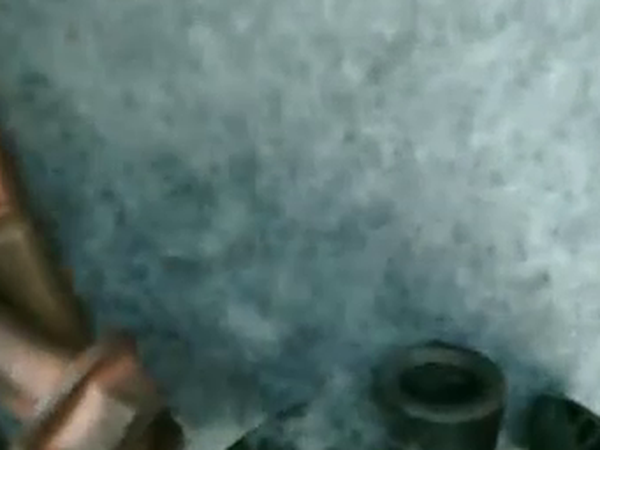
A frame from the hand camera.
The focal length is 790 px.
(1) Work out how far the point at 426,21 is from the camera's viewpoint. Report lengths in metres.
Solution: 0.093
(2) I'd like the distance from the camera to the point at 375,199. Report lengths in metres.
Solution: 0.103
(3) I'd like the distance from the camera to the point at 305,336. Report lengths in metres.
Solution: 0.114
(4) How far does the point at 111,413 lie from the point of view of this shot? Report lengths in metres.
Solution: 0.093
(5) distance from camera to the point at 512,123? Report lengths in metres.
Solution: 0.096
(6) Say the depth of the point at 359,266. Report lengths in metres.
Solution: 0.108
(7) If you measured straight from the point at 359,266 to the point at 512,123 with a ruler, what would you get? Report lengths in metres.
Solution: 0.028
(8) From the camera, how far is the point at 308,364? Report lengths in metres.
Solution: 0.116
